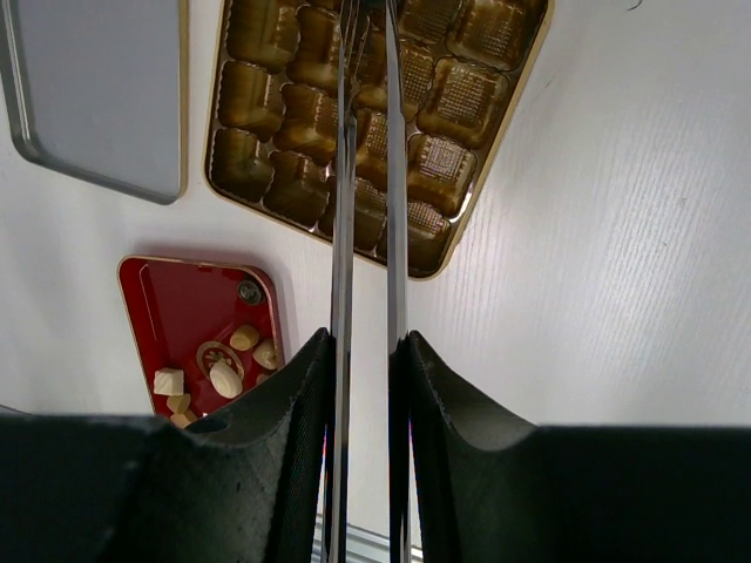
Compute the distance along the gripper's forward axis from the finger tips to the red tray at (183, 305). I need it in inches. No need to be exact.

7 in

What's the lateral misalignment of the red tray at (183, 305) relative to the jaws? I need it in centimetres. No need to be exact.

19 cm to the left

